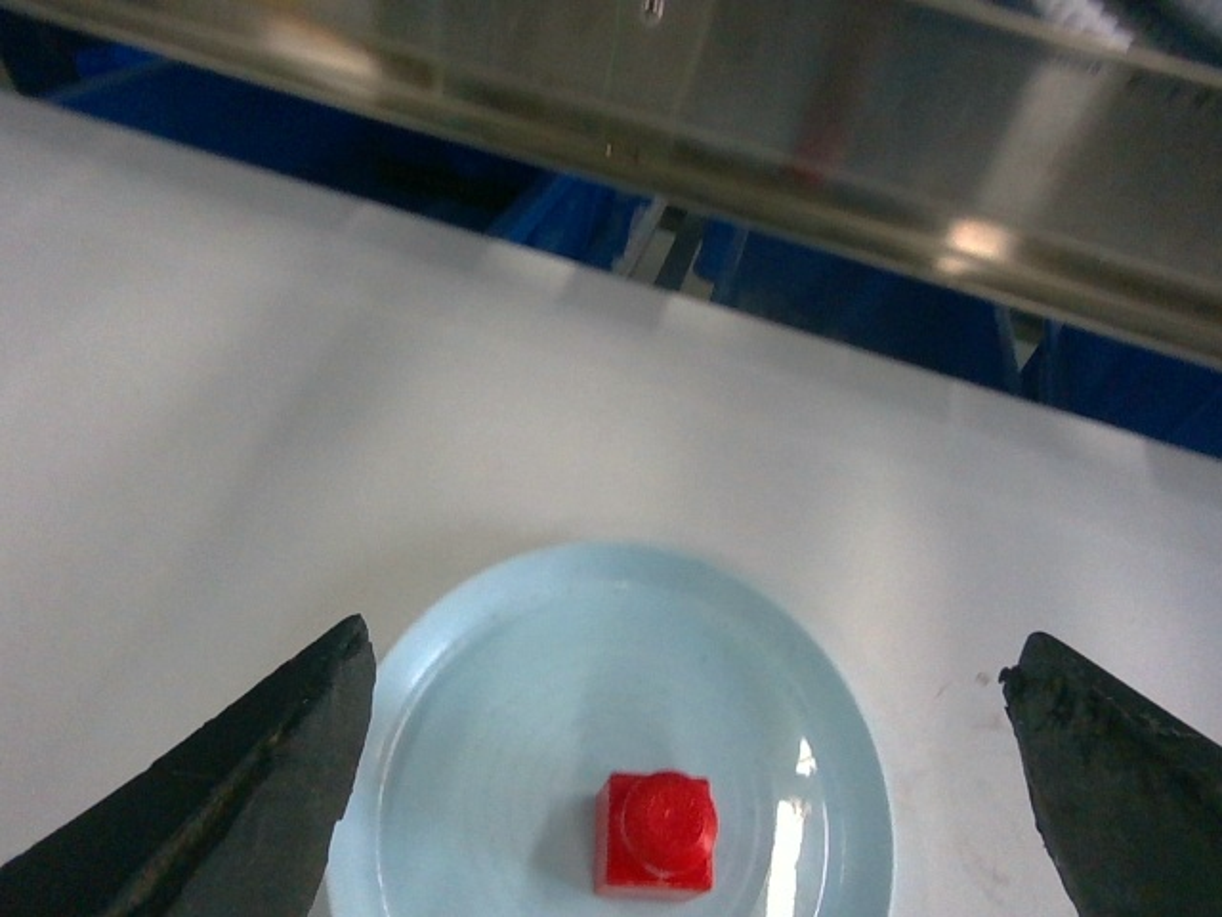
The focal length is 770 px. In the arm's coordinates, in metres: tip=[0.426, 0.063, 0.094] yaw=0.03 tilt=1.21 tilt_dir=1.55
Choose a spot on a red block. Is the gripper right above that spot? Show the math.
Red block: pixel (657, 830)
Spot straight below the gripper: (576, 899)
Error right in the image ≈ 0.016 m
Error up in the image ≈ 0.009 m
Image right, in the arm's axes = (cos(yaw), sin(yaw)) = (cos(0.03), sin(0.03)) = (1.000, 0.030)
Image up, in the arm's axes = (-sin(yaw), cos(yaw)) = (-0.030, 1.000)
Move = error right * image right + error up * image up = 0.016 * (1.000, 0.030) + 0.009 * (-0.030, 1.000) = (0.016, 0.009) m
New position = tip + move = (0.426, 0.063) + (0.016, 0.009) = (0.442, 0.072) m
Length of the move = sqrt(0.016^2 + 0.009^2) = 0.018 m
Lined up (within 0.02 m)? 0.018 < 0.02, so yes
